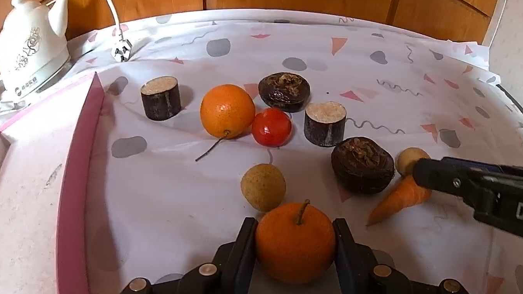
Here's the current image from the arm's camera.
(1) Which side of the carrot, left or right from the camera's view, can a gripper come in from sideways with no risk of bumping the red tomato located at <271, 132>?
Solution: right
(2) Which direction, left or right from the camera's perspective, does the carrot travel if someone pushes it directly toward the red tomato located at <271, 132>?
Solution: left
(3) If the dark chestnut-like fruit located at <362, 164> were pushed directly toward the centre of the photo, which way would it move in the image, left or right?
Solution: left
